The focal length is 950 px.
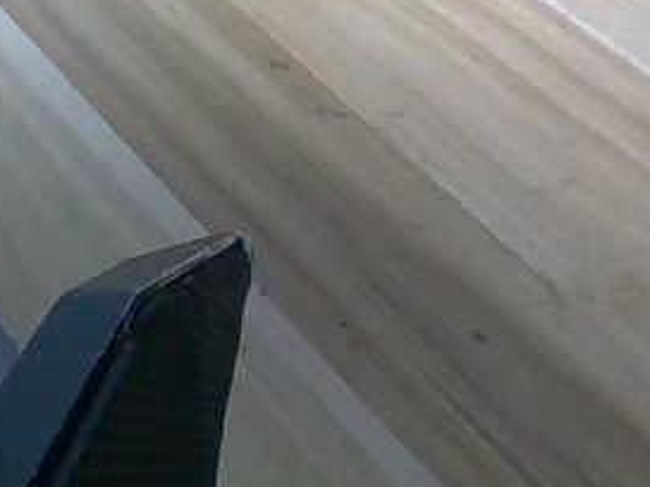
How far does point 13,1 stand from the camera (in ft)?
1.042

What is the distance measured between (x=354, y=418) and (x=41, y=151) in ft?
0.400

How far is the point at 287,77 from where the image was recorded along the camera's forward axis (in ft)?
0.953

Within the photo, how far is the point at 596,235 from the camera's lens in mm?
246

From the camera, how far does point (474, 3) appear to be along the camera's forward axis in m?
0.306

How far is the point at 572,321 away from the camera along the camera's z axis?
9.11 inches

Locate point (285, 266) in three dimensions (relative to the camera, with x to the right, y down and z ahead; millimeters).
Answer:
(-9, 5, 248)

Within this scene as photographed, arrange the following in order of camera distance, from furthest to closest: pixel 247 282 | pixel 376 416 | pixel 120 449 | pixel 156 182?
pixel 156 182, pixel 376 416, pixel 247 282, pixel 120 449

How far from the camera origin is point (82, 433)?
6.8 centimetres

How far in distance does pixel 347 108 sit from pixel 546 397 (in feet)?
0.352

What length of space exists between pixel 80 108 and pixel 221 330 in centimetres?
20.6

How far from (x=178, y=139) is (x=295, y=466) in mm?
106

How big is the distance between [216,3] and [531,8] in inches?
4.07

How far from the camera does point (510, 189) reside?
257 millimetres

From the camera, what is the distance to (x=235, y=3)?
31.3 cm

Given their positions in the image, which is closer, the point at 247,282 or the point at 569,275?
the point at 247,282

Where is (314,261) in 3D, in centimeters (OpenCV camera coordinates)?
(-0.2, 0.4, 24.8)

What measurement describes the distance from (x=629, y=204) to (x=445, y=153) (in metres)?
0.054

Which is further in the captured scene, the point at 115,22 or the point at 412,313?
the point at 115,22

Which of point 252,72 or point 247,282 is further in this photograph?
point 252,72

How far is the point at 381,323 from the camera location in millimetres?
236

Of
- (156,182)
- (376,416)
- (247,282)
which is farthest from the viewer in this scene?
(156,182)

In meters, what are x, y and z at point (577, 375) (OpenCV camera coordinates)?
(0.061, 0.032, 0.222)
